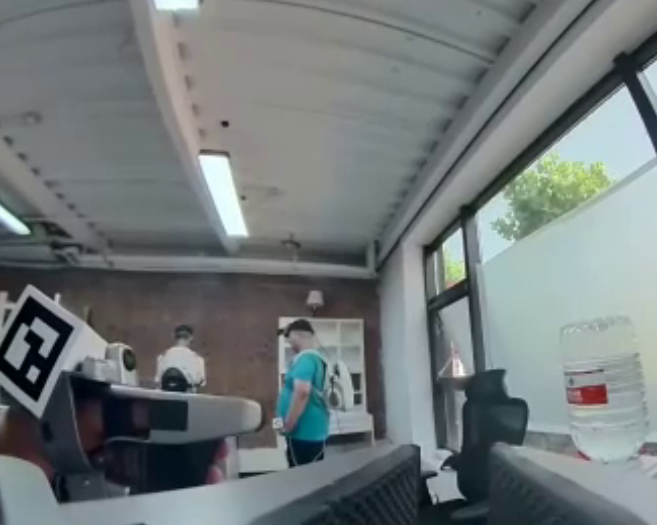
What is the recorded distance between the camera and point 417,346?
3.42 meters

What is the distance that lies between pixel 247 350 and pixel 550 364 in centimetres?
391.6

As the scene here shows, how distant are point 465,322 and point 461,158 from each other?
158.4cm

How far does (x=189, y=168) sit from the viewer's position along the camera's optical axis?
2754 mm

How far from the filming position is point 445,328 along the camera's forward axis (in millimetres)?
3202

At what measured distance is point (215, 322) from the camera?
179.89 inches

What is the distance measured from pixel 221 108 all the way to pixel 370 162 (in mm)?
1352

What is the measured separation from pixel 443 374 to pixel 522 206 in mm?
2140

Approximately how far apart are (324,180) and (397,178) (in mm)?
740

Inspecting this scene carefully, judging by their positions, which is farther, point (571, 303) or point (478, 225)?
point (478, 225)

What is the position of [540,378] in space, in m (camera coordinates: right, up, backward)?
(1.373, -0.794, -1.609)

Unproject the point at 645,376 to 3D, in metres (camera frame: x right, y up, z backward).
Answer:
(1.440, -0.541, -0.847)

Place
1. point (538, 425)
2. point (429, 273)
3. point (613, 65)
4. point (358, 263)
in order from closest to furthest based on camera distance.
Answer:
point (613, 65)
point (538, 425)
point (429, 273)
point (358, 263)

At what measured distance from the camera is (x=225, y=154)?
235.3 cm

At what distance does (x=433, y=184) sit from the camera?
2.71 metres

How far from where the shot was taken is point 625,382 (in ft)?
1.70

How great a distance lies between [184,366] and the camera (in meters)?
3.40

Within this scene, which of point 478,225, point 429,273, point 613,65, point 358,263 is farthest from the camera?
point 358,263

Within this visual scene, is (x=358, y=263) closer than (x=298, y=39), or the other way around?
(x=298, y=39)

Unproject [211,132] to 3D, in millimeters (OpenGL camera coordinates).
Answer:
(-1034, 1084, -2660)

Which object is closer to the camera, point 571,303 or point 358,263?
point 571,303

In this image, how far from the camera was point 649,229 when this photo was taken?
0.91 metres

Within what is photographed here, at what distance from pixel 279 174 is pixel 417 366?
256.6cm
